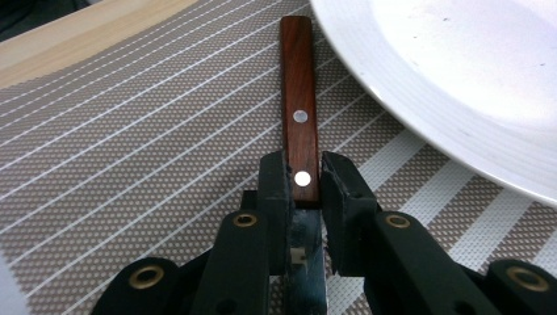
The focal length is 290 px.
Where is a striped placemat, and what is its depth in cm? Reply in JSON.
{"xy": [133, 131], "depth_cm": 12.2}
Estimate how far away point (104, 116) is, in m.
0.125
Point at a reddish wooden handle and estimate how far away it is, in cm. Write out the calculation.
Pixel: (298, 99)
Opposite edges: (283, 110), (315, 109)
Size in pixels = √((315 − 283)² + (110 − 109)²) = 32 px
Real size ≈ 1.2 cm
Depth = focal length × real size / size in pixels = 290 × 1.2 / 32 = 10.9 cm
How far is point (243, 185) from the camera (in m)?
0.114
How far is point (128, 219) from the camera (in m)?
0.106
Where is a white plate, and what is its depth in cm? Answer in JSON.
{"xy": [461, 79], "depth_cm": 13.3}
